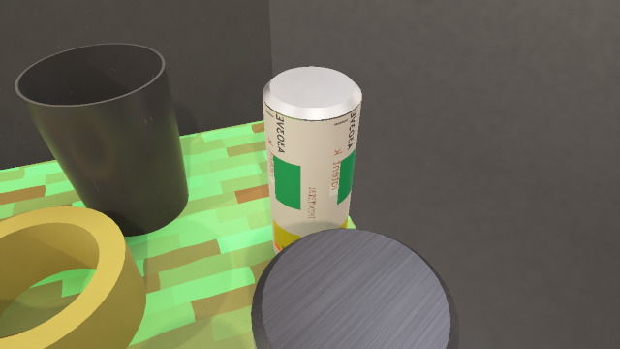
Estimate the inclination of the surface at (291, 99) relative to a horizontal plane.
1 degree

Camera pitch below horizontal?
41 degrees

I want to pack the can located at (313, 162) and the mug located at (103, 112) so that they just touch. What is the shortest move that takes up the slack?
8 cm

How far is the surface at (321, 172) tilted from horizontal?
90 degrees

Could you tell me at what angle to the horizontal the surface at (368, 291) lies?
0 degrees

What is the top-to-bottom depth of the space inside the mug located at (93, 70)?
11 cm

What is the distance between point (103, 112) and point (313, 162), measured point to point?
13 cm

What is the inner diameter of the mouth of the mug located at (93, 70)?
8 cm

